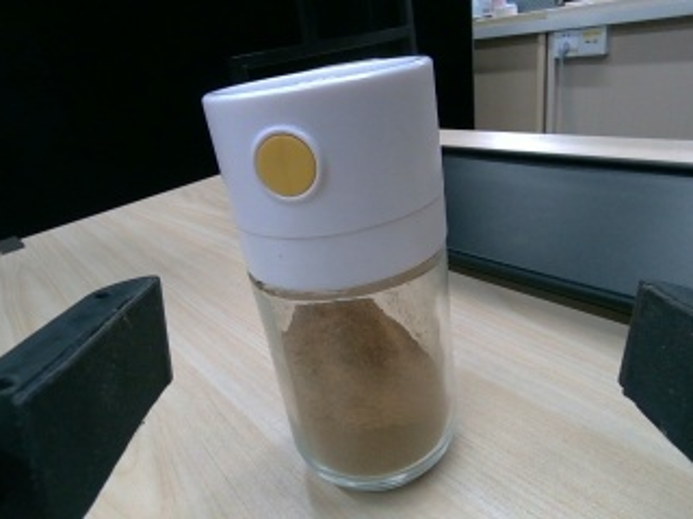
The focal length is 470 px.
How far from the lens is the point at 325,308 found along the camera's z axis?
5.27 inches

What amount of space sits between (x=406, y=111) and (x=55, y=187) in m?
1.308

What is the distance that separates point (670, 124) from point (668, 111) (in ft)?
0.133

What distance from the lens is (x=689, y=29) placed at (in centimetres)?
131.0

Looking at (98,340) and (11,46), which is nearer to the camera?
(98,340)

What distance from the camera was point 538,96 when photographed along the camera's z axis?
5.576 ft

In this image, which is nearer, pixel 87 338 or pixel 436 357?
pixel 87 338

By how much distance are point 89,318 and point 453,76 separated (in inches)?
65.60

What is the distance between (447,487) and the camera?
0.551 feet

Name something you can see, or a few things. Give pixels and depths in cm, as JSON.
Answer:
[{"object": "shaker", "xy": [349, 269], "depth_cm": 12.7}]

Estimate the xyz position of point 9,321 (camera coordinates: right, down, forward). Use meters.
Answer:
(-0.243, 0.045, 0.339)

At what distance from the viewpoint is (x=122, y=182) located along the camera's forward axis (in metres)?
1.280

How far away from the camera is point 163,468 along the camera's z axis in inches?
7.71

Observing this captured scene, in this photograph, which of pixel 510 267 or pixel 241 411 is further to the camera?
pixel 510 267

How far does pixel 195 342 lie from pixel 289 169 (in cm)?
19.1

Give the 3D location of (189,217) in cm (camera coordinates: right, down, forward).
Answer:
(-16.5, -4.5, 49.7)

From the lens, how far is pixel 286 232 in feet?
0.413

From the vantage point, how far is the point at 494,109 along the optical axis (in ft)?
6.061
